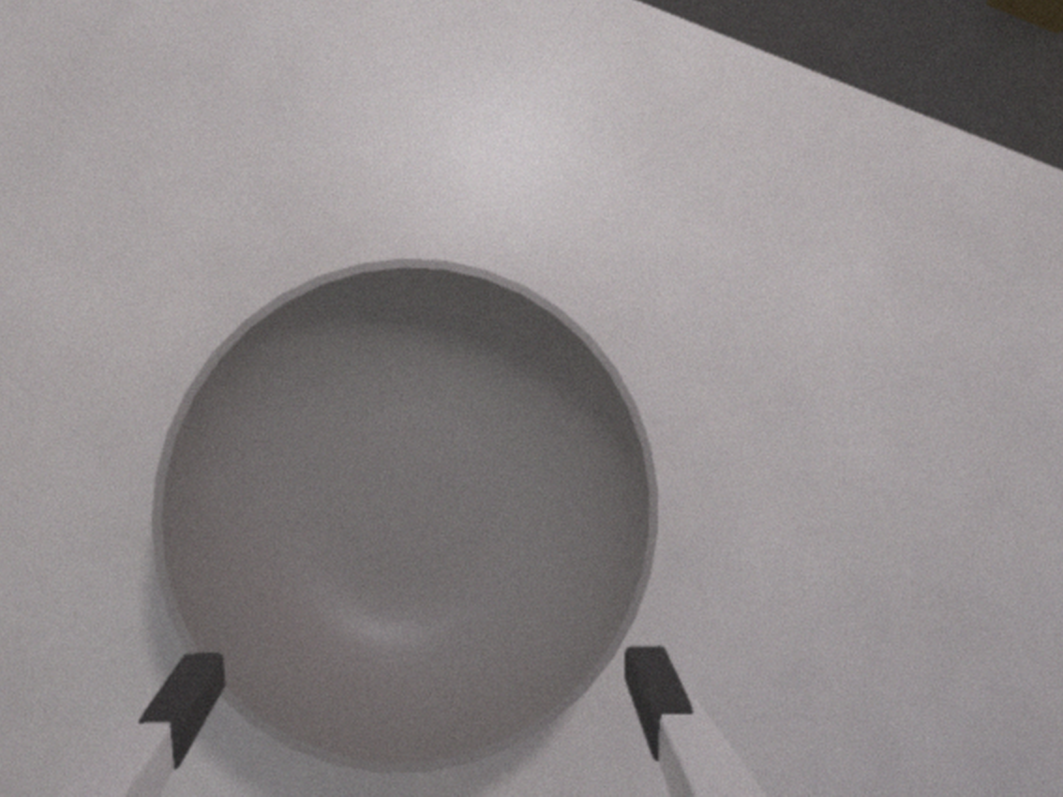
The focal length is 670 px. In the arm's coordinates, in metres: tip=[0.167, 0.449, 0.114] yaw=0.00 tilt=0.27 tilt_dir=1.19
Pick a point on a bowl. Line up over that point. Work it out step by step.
Bowl: pixel (405, 514)
Going straight down, the gripper lands at: (416, 542)
Offset right in the picture ≈ -0.004 m
Offset up in the picture ≈ 0.010 m
Picture right, in the arm's axes = (cos(yaw), sin(yaw)) = (cos(0.00), sin(0.00)) = (1.000, 0.000)
Picture up, in the arm's axes = (-sin(yaw), cos(yaw)) = (0.000, 1.000)
Move = offset right · picture right + offset up · picture up = -0.004 · (1.000, 0.000) + 0.010 · (0.000, 1.000) = (-0.004, 0.010) m
New position = tip + move = (0.167, 0.449) + (-0.004, 0.010) = (0.163, 0.459) m
Distance to move = √((-0.004)² + 0.010²) = 0.011 m
Lined up before moving (within 0.02 m)? 0.011 < 0.02, so yes
